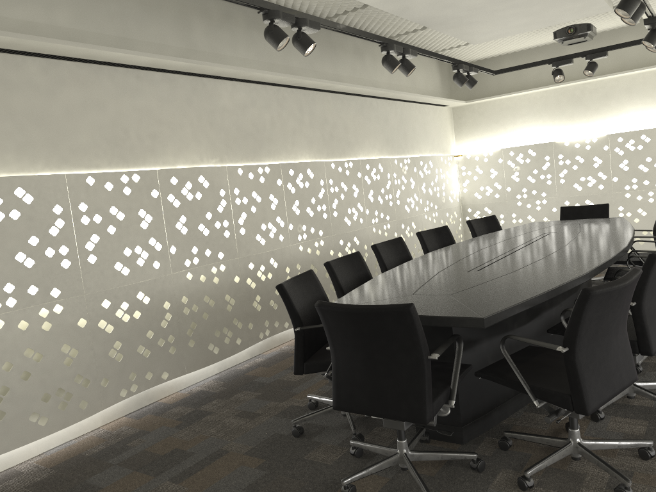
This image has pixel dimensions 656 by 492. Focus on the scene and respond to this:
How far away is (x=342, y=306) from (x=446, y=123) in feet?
18.6

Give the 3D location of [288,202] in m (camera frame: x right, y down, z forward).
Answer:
(-0.31, -0.34, 4.52)

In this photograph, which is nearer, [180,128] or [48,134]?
[48,134]

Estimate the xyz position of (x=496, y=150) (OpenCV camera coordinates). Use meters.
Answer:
(2.09, -1.19, 7.05)

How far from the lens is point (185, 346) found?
11.9ft

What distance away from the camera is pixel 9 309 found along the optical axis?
2767mm

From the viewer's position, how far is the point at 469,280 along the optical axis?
2.77 meters

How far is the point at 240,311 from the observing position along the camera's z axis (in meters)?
4.03

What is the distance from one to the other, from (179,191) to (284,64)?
1.63 m

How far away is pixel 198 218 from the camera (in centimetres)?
375

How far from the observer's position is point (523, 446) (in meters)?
2.41

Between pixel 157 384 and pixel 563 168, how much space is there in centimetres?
523

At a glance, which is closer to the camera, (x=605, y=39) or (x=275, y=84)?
(x=275, y=84)

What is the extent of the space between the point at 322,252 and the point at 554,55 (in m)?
3.93

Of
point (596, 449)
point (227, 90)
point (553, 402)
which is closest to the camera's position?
point (553, 402)

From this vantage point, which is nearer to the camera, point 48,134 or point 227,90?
point 48,134

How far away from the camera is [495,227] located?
5179 millimetres

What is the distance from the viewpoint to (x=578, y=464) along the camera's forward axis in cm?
222

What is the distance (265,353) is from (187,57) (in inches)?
85.6

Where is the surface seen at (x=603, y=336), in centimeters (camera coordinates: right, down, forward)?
(97, 32, 200)

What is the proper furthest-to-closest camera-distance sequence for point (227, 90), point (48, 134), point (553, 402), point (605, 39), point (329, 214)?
1. point (605, 39)
2. point (329, 214)
3. point (227, 90)
4. point (48, 134)
5. point (553, 402)

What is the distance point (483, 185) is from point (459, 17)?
3.82 metres

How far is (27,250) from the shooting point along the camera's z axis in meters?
2.83
